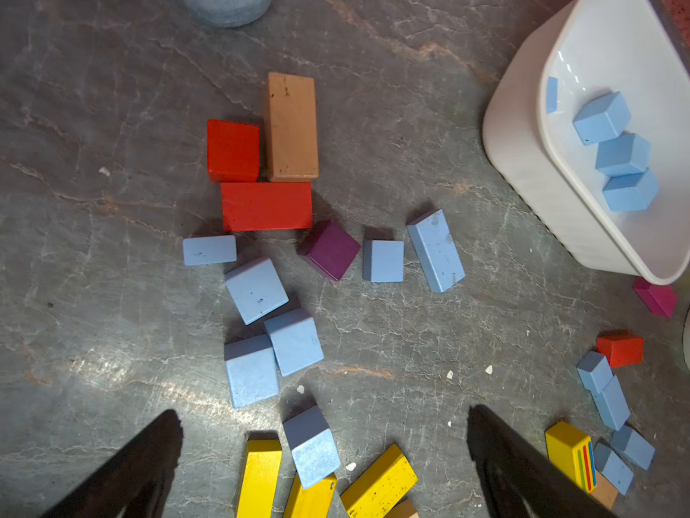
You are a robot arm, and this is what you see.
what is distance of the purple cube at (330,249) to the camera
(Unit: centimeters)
Roughly 19.4 cm.
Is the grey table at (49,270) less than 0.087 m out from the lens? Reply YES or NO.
NO.
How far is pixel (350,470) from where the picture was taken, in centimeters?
Roughly 24.2 cm.
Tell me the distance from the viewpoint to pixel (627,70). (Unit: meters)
Roughly 0.293 m.
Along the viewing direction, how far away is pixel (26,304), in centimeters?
Roughly 15.3 cm.
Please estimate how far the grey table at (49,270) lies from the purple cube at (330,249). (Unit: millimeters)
Roughly 167 mm.
